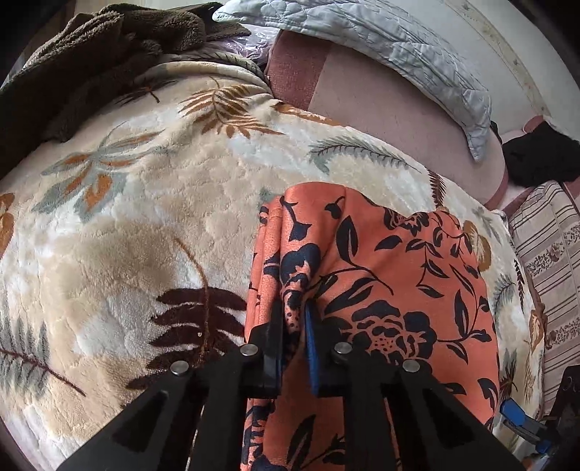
Q1. Tell me the distance between the camera and the leaf-patterned blanket seen at [145, 225].
A1. around 133 millimeters

Q2. The orange floral garment seen at [381, 290] closer than the spot at pixel [227, 181]? Yes or no?
A2. yes

Q3. Can you tell me which is farther away, the spot at pixel [377, 150] or the spot at pixel [144, 209]?
A3. the spot at pixel [377, 150]

